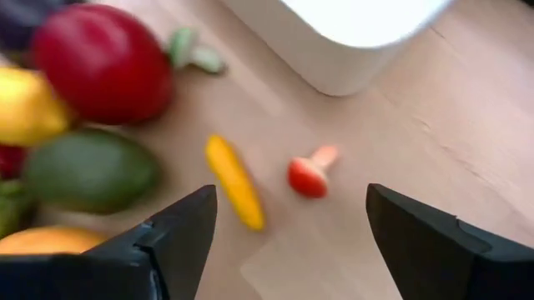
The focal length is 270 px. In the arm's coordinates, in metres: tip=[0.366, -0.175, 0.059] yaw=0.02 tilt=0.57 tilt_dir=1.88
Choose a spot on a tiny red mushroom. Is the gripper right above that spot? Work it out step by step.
Tiny red mushroom: pixel (310, 176)
Spot straight below the gripper: (302, 198)
Error right in the image ≈ 0.006 m
Error up in the image ≈ 0.012 m
Image right, in the arm's axes = (cos(yaw), sin(yaw)) = (cos(0.02), sin(0.02)) = (1.000, 0.020)
Image up, in the arm's axes = (-sin(yaw), cos(yaw)) = (-0.020, 1.000)
Move = error right * image right + error up * image up = 0.006 * (1.000, 0.020) + 0.012 * (-0.020, 1.000) = (0.006, 0.012) m
Goal = tip + move = (0.366, -0.175) + (0.006, 0.012) = (0.372, -0.163) m
Length of the move = sqrt(0.006^2 + 0.012^2) = 0.013 m
Lined up (within 0.02 m)? 0.013 < 0.02, so yes
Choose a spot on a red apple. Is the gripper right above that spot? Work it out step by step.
Red apple: pixel (104, 62)
Spot straight below the gripper: (302, 198)
Error right in the image ≈ -0.098 m
Error up in the image ≈ 0.070 m
Image right, in the arm's axes = (cos(yaw), sin(yaw)) = (cos(0.02), sin(0.02)) = (1.000, 0.020)
Image up, in the arm's axes = (-sin(yaw), cos(yaw)) = (-0.020, 1.000)
Move = error right * image right + error up * image up = -0.098 * (1.000, 0.020) + 0.070 * (-0.020, 1.000) = (-0.099, 0.068) m
Goal = tip + move = (0.366, -0.175) + (-0.099, 0.068) = (0.267, -0.107) m
Length of the move = sqrt((-0.099)^2 + 0.068^2) = 0.120 m
Lined up (within 0.02 m)? 0.120 >= 0.02, so no
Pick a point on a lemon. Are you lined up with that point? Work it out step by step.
Lemon: pixel (25, 109)
Spot straight below the gripper: (302, 198)
Error right in the image ≈ -0.162 m
Error up in the image ≈ 0.052 m
Image right, in the arm's axes = (cos(yaw), sin(yaw)) = (cos(0.02), sin(0.02)) = (1.000, 0.020)
Image up, in the arm's axes = (-sin(yaw), cos(yaw)) = (-0.020, 1.000)
Move = error right * image right + error up * image up = -0.162 * (1.000, 0.020) + 0.052 * (-0.020, 1.000) = (-0.163, 0.049) m
Goal = tip + move = (0.366, -0.175) + (-0.163, 0.049) = (0.203, -0.126) m
Length of the move = sqrt((-0.163)^2 + 0.049^2) = 0.170 m
Lined up (within 0.02 m)? 0.170 >= 0.02, so no
